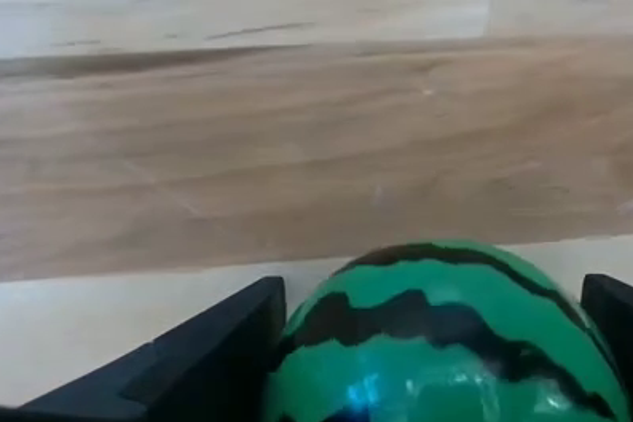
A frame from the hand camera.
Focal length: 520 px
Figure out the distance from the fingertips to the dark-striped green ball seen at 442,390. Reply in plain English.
The gap is 45 mm.

